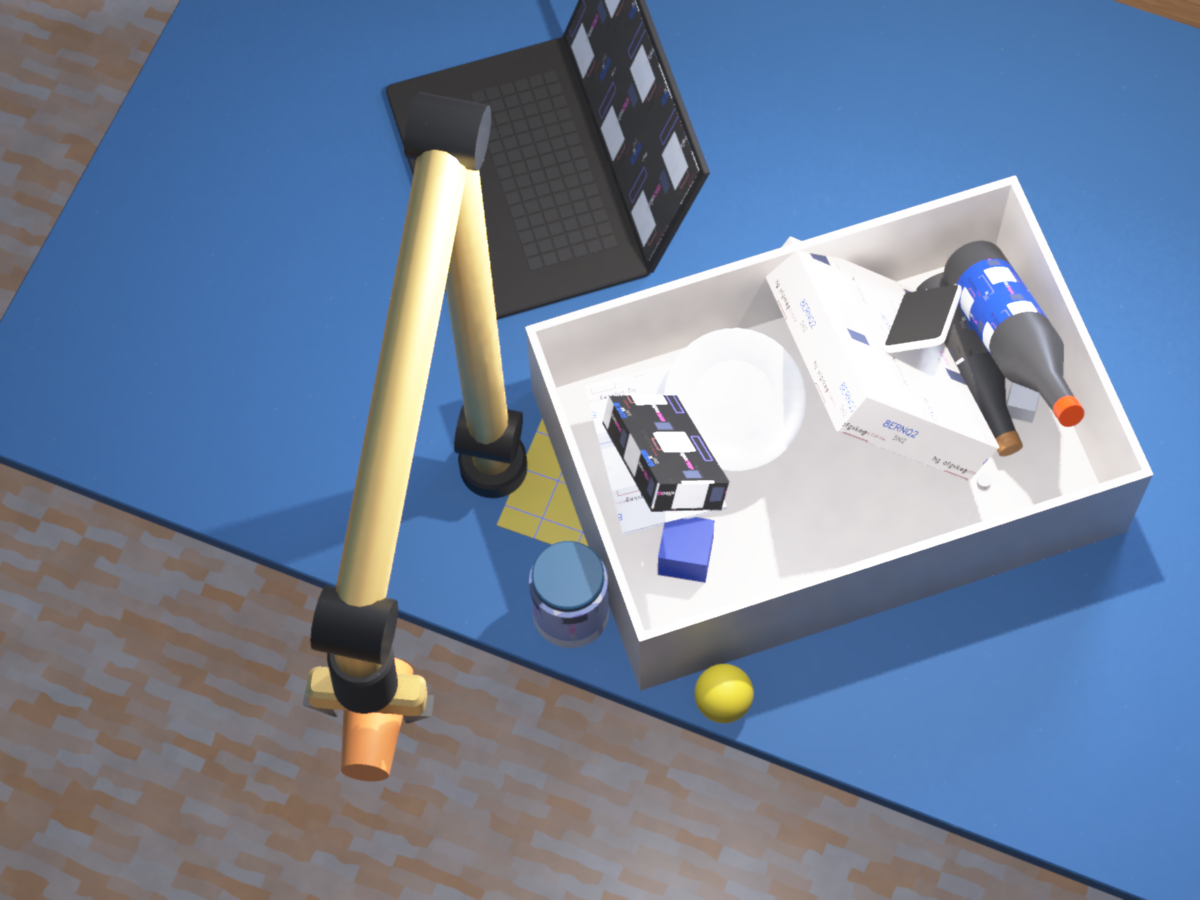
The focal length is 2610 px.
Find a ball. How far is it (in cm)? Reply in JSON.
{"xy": [724, 693], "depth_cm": 290.1}
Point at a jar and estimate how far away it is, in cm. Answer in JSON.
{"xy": [569, 594], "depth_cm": 288.4}
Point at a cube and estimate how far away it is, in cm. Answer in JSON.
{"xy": [1022, 403], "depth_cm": 306.7}
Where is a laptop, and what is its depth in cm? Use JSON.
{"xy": [576, 155], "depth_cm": 324.0}
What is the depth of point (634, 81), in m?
3.13
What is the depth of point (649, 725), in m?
3.63
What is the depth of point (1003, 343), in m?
2.93
